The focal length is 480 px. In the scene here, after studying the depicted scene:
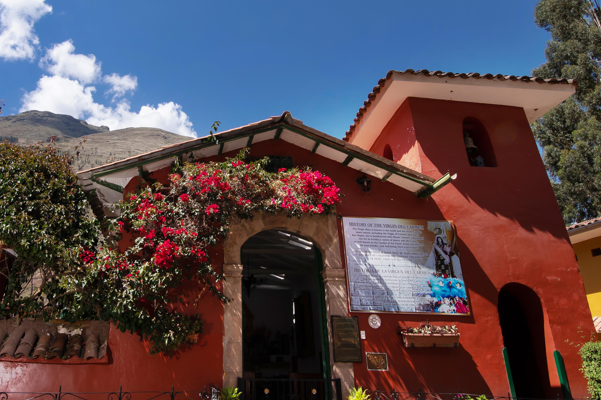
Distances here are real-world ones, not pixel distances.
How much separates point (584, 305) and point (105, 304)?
364 inches

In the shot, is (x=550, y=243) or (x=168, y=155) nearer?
(x=168, y=155)

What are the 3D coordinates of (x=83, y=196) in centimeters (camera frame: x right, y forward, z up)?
(-404, 828, 6)

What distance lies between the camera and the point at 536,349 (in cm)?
1100

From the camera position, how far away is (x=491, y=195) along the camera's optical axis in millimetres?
11085

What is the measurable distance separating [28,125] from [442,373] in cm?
7532

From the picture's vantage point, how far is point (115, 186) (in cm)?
857

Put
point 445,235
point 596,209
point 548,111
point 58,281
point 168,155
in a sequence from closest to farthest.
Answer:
point 58,281
point 168,155
point 445,235
point 548,111
point 596,209

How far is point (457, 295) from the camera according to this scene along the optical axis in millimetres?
9872

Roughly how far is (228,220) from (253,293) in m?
7.14

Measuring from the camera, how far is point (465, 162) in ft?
37.0

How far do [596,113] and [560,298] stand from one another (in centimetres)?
1290

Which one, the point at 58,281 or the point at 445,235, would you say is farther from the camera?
the point at 445,235

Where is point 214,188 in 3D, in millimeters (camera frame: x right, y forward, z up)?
(-1512, 8014, 194)

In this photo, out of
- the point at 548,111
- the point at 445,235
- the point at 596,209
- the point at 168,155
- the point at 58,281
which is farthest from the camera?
the point at 596,209

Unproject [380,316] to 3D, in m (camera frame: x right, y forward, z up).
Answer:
(1.40, 9.31, -2.16)

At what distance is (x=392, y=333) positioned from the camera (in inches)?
365

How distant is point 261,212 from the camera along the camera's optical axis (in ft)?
30.2

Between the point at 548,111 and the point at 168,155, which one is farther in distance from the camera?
the point at 548,111

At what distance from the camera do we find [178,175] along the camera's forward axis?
332 inches

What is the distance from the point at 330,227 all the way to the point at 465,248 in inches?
112

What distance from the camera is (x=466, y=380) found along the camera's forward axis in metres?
9.38

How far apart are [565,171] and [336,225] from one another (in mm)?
14167
